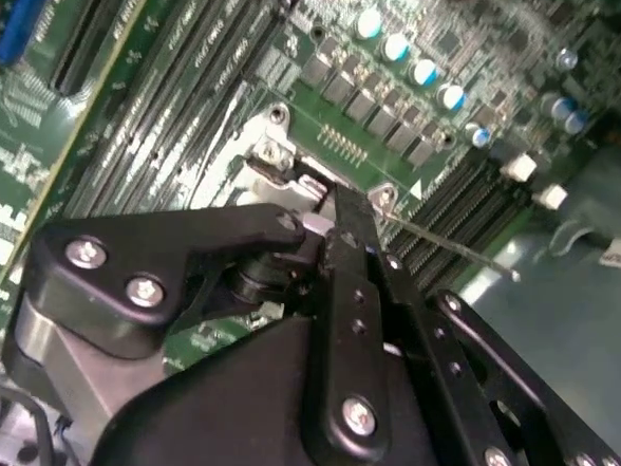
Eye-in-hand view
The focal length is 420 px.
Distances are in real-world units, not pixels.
Prompt: How far is the spot at column 524, row 296 away from the spot at column 361, row 61?
Response: 119 millimetres

Prompt: Give me the depth of the spot at column 361, row 61.
Response: 155 millimetres

Prompt: Which one is deeper in the image, the spot at column 199, row 222 or the spot at column 524, row 296?
Response: The spot at column 524, row 296

Prompt: is the spot at column 525, row 387 more distant from the lens than the spot at column 198, row 154
Return a boolean.
Response: False

